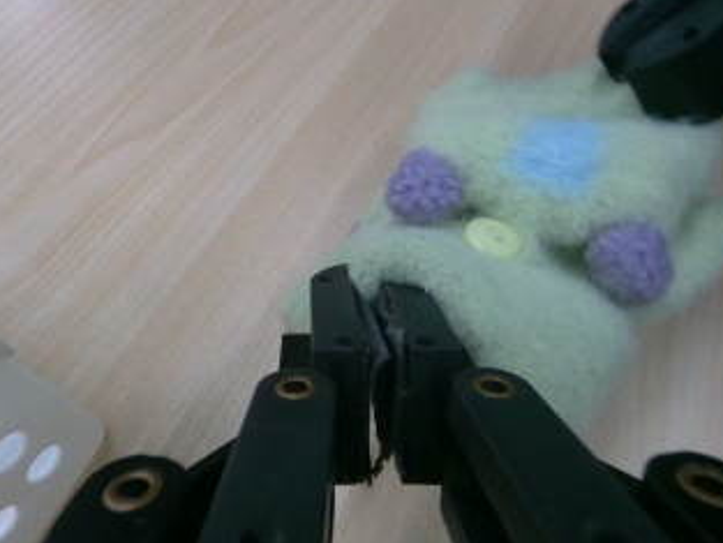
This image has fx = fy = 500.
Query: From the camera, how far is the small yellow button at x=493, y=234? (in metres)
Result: 0.093 m, roughly.
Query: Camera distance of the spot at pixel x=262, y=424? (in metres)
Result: 0.061 m or so.
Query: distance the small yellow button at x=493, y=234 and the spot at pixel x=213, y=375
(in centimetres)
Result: 9.5 cm
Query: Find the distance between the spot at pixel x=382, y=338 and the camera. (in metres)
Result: I'd estimate 0.084 m.
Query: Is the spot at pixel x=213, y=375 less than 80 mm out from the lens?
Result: no
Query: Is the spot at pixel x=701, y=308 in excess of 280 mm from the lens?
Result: no
